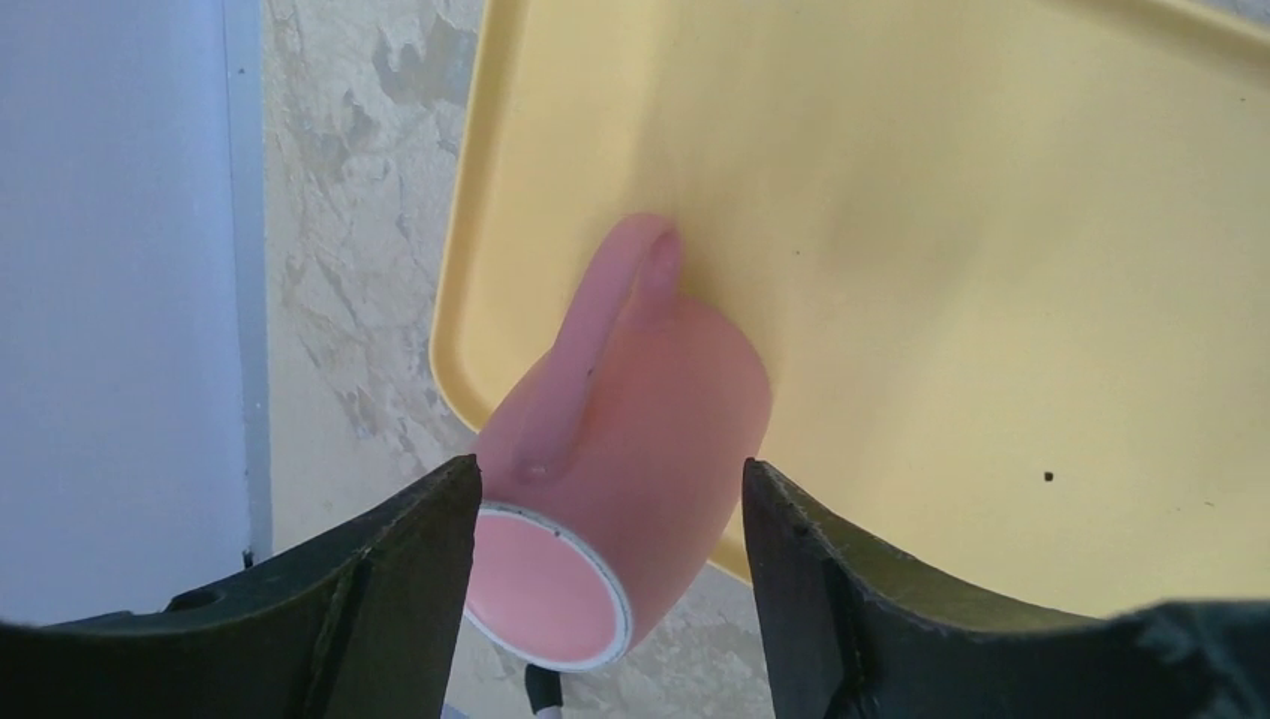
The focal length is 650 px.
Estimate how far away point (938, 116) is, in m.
0.169
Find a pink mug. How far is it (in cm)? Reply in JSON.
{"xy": [619, 438], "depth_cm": 15.8}
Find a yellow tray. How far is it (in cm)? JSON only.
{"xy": [959, 179], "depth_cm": 17.4}
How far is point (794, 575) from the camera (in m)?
0.098
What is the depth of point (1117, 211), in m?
0.164
